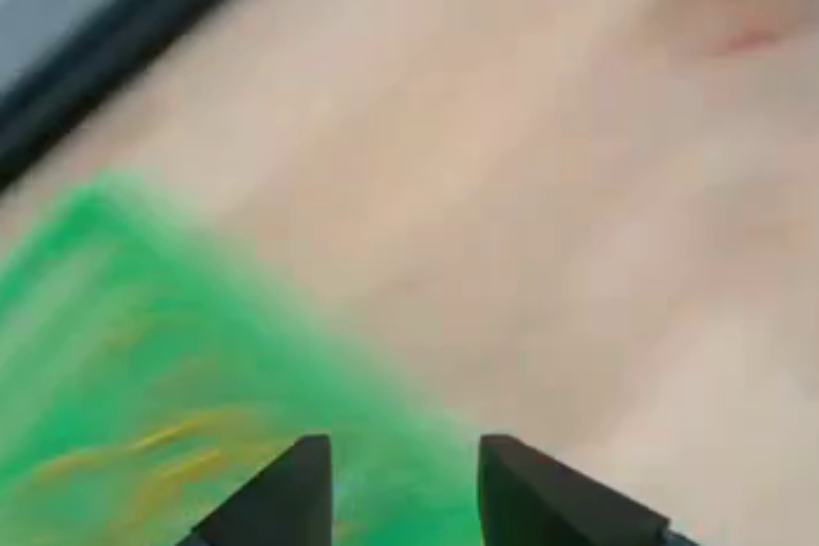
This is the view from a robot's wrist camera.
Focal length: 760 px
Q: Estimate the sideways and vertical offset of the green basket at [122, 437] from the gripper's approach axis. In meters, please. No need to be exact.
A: 0.08 m to the left, then 0.05 m down
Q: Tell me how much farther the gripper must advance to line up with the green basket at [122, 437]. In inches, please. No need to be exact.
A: 5 in
